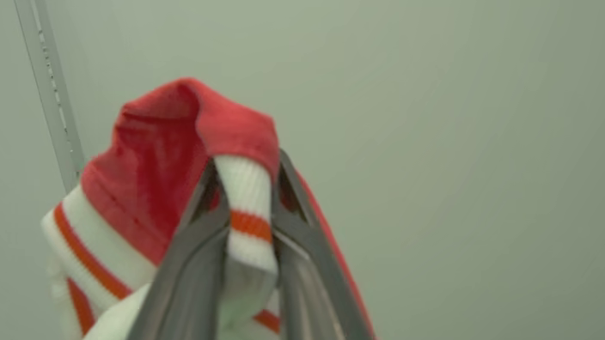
Q: I'd like to know the distance between the surface at 394,107 and the surface at 403,11. Answer in m.
A: Around 0.14 meters.
Q: Between the surface at 515,257 and the surface at 94,86, how much farther out is the latter in m?
A: Around 0.13 meters.
Q: What is the direct line distance between the surface at 94,86 and the surface at 499,221 in m?
A: Around 0.74 meters.
Q: Next, the distance between the surface at 412,75 and the surface at 515,257. Answer in m.
A: Around 0.30 meters.
Q: From the camera's point of view, is the surface at 394,107 more than 0.4 meters away?
A: Yes.
Q: What depth does the camera see the surface at 499,221 at in m?
A: Around 0.65 meters.
